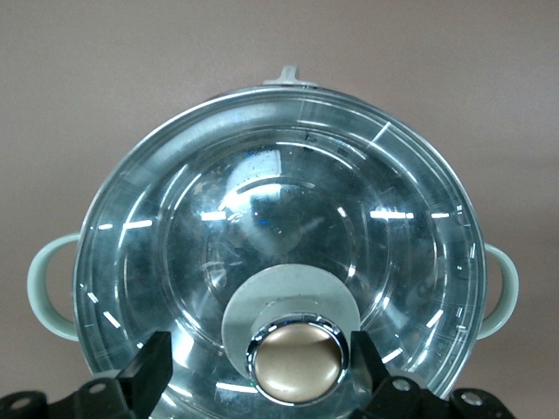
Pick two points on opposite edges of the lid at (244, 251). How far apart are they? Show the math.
Real size ≈ 21.8 cm
Edges: (79, 251), (482, 251)
Size in the image = 482 - 79 = 403 px
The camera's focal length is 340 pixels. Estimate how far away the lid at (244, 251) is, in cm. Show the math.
Depth = focal length × real size / size in the image = 340 × 21.8 / 403 = 18.4 cm
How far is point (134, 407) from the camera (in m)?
0.114
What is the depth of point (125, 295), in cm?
19.5
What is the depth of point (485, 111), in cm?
32.3
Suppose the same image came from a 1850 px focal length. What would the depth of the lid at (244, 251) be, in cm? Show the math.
Depth = focal length × real size / size in the image = 1850 × 21.8 / 403 = 100.1 cm
